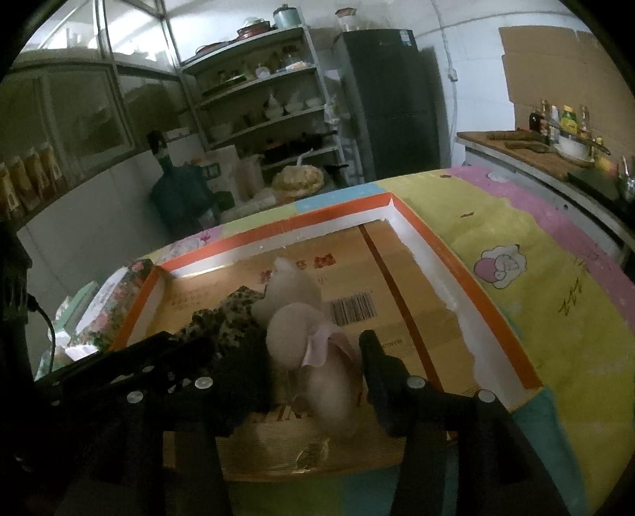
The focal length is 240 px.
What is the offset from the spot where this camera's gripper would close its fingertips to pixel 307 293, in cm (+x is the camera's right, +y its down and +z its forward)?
(-0.4, -2.4, 0.7)

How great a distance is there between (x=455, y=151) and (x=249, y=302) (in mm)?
2130

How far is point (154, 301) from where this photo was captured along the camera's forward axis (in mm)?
244

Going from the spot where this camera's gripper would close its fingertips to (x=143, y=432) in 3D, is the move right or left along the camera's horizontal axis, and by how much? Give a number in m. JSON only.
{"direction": "left", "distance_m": 0.050}

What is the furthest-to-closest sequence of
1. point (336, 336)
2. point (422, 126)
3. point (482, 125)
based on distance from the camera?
point (422, 126), point (482, 125), point (336, 336)

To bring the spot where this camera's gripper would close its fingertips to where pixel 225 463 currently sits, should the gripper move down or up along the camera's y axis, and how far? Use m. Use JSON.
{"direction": "down", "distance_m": 0.077}

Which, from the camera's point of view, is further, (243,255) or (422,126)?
(422,126)

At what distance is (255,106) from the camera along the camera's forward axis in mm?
1655

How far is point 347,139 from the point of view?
6.003 feet

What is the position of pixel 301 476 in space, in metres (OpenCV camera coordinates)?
(-0.006, 0.106, 0.092)

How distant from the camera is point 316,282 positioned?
207 millimetres

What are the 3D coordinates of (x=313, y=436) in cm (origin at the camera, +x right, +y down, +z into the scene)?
(0.0, 9.0, 11.0)

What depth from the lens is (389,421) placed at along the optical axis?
6.5cm

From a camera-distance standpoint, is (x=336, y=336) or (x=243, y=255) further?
(x=243, y=255)

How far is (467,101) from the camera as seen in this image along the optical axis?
1140 millimetres

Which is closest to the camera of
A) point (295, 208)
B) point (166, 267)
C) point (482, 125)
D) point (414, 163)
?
point (166, 267)

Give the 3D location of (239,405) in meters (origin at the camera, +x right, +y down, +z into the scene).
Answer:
(-0.025, 0.045, 0.070)

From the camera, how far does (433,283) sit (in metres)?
0.17

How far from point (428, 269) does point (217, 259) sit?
0.22 meters

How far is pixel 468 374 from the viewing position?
0.364 feet

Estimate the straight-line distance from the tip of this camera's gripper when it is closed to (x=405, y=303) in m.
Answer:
0.07

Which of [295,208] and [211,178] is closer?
[295,208]

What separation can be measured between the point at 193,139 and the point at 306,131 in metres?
0.93

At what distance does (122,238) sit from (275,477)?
2.918 ft

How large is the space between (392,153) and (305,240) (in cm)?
172.3

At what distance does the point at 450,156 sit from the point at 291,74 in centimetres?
147.8

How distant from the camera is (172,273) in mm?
270
